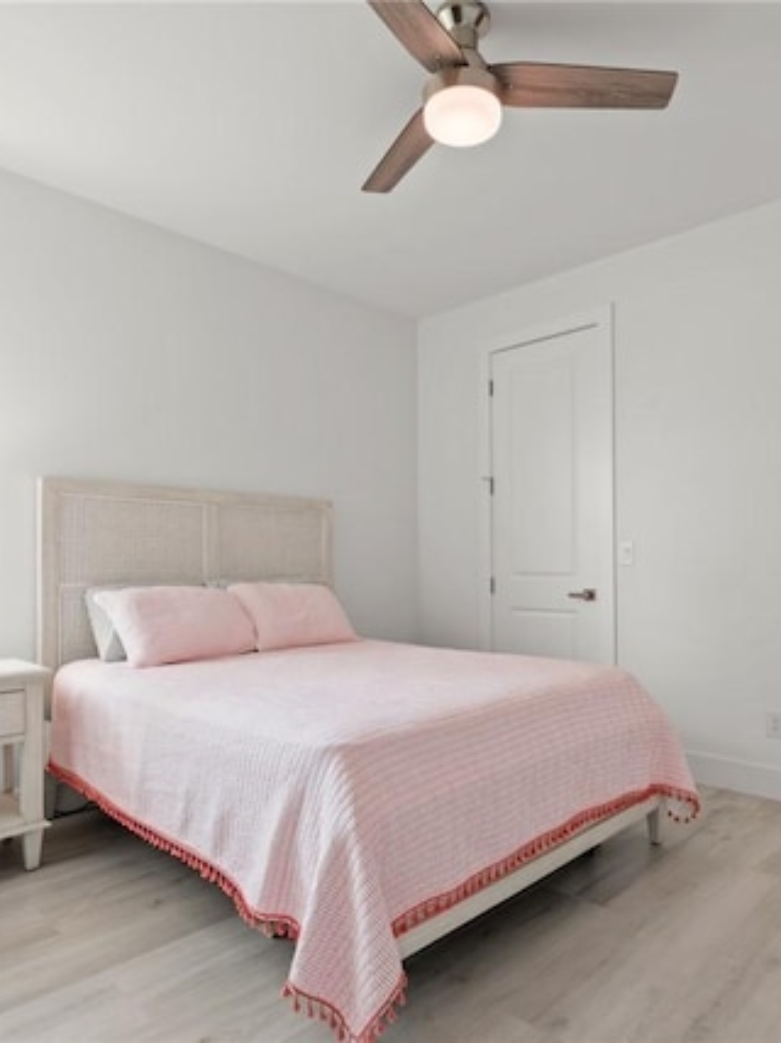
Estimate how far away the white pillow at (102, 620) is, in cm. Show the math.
Edge pixels: (99, 587), (109, 662)
Real size ≈ 31.0 cm
Size in pixels = √((109 − 99)² + (662 − 587)²) = 76 px
Focal length ≈ 730 px
Depth = focal length × real size / size in pixels = 730 × 31.0 / 76 = 297.8 cm
